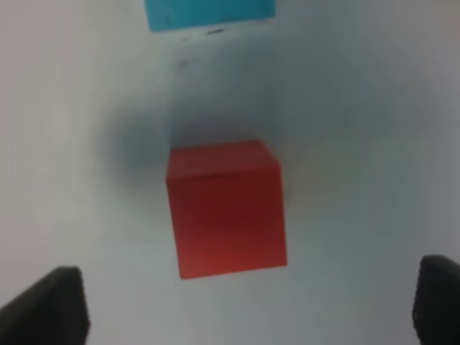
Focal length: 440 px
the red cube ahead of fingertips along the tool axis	3.8 cm.
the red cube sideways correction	Left 0.3 cm.
